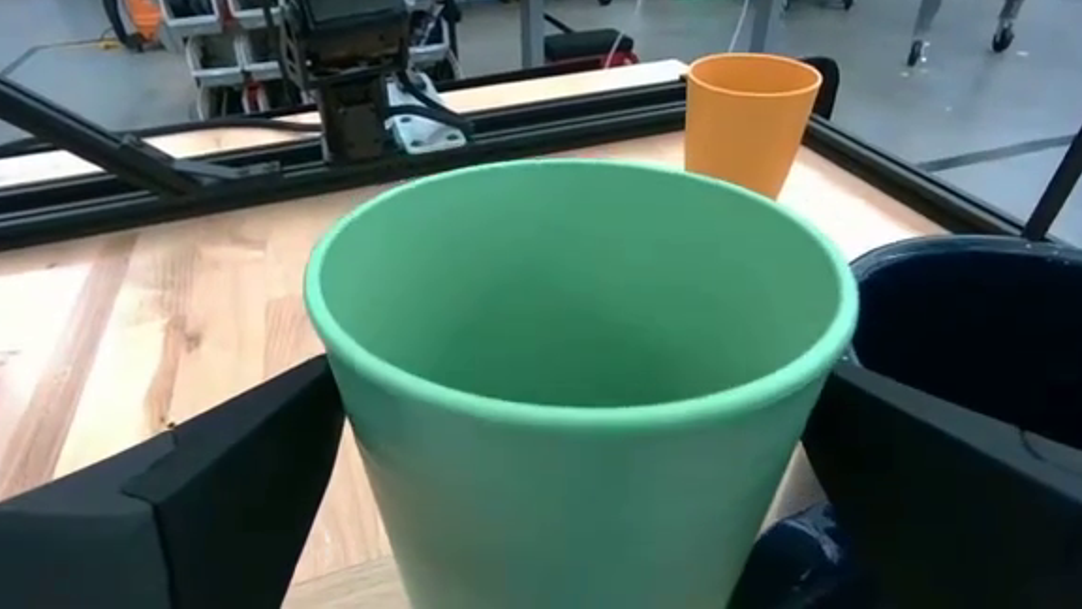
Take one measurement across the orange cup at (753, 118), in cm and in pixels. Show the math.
True size ≈ 7.1 cm
Opposite edges: (688, 97), (800, 134)
Apparent size = √((800 - 688)² + (134 - 97)²) = 118 px
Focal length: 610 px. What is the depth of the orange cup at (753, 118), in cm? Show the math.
Distance = focal length · true size / apparent size = 610 · 7.1 / 118 = 36.7 cm
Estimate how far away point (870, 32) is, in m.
3.510
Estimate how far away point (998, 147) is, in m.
2.292
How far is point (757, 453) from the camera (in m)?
0.075
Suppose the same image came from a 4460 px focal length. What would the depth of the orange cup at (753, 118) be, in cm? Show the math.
Distance = focal length · true size / apparent size = 4460 · 7.1 / 118 = 268.4 cm
